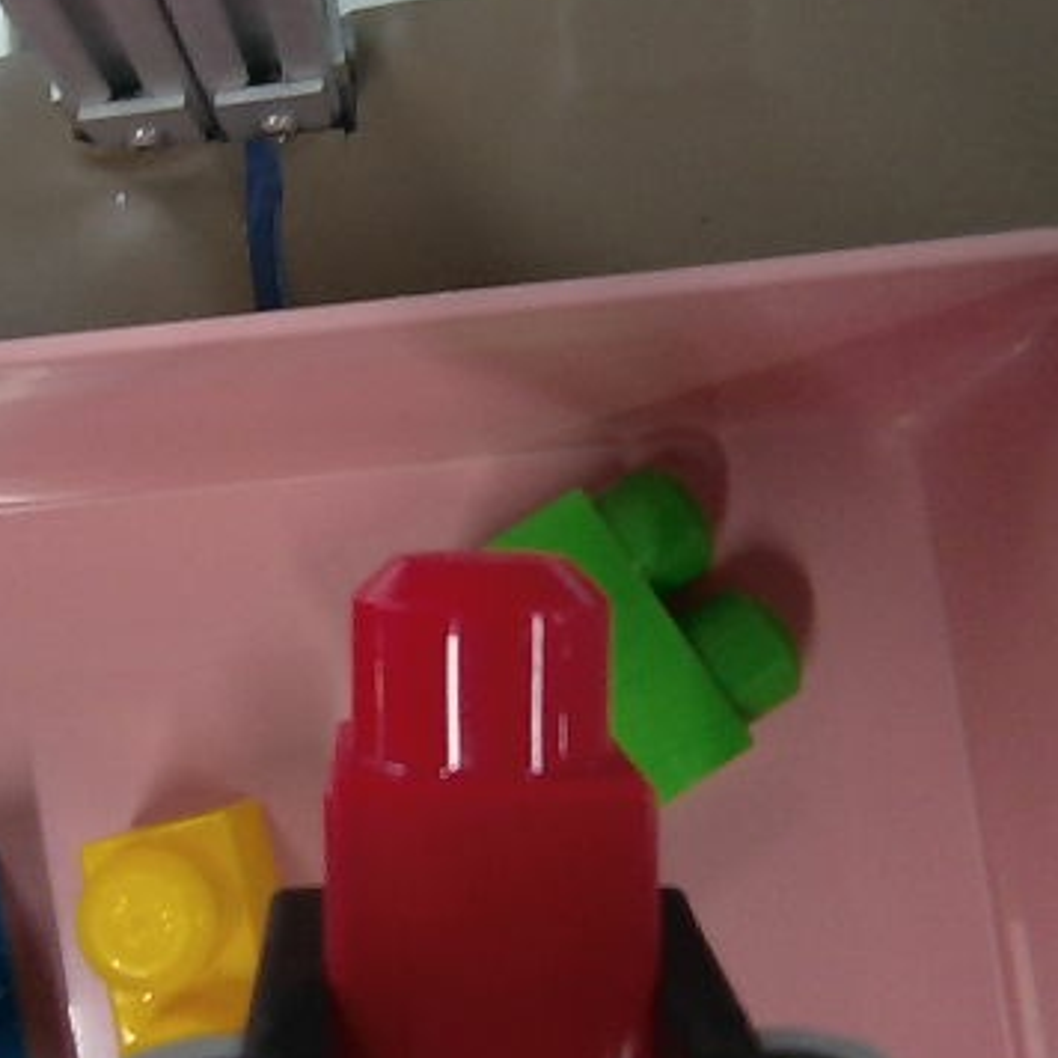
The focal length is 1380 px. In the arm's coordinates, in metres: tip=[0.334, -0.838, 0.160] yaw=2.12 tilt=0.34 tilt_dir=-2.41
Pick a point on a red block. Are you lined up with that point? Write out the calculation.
Red block: at (491, 899)
Spot straight below the gripper: (476, 972)
Offset right in the picture ≈ 0.002 m
Offset up in the picture ≈ 0.011 m
Picture right, in the arm's axes = (cos(yaw), sin(yaw)) = (cos(2.12), sin(2.12)) = (-0.522, 0.853)
Picture up, in the arm's axes = (-sin(yaw), cos(yaw)) = (-0.853, -0.522)
Move = offset right × picture right + offset up × picture up = 0.002 × (-0.522, 0.853) + 0.011 × (-0.853, -0.522) = (-0.010, -0.004) m
New position = tip + move = (0.334, -0.838) + (-0.010, -0.004) = (0.324, -0.842) m
Length of the move = √((-0.010)² + (-0.004)²) = 0.011 m
Lined up (within 0.02 m)? 0.011 < 0.02, so yes
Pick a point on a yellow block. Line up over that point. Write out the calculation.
Yellow block: at (173, 907)
Spot straight below the gripper: (476, 972)
Offset right in the picture ≈ -0.057 m
Offset up in the picture ≈ 0.001 m
Picture right, in the arm's axes = (cos(yaw), sin(yaw)) = (cos(2.12), sin(2.12)) = (-0.522, 0.853)
Picture up, in the arm's axes = (-sin(yaw), cos(yaw)) = (-0.853, -0.522)
Move = offset right × picture right + offset up × picture up = -0.057 × (-0.522, 0.853) + 0.001 × (-0.853, -0.522) = (0.029, -0.049) m
New position = tip + move = (0.334, -0.838) + (0.029, -0.049) = (0.363, -0.887) m
Length of the move = √(0.029² + (-0.049)²) = 0.057 m
Lined up before the move (within 0.02 m)? 0.057 ≥ 0.02, so no
